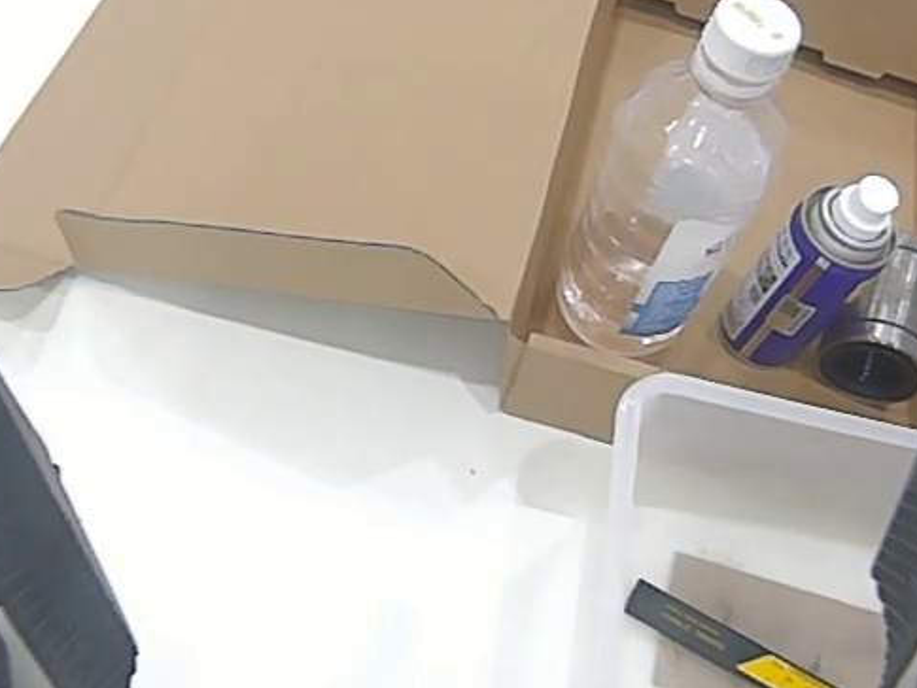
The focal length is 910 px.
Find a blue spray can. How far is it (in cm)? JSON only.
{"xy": [836, 240], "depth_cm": 36.8}
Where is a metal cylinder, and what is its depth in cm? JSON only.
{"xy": [870, 350], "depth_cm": 41.3}
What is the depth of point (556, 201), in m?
0.45
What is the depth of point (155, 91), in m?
0.47
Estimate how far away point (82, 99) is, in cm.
45.9
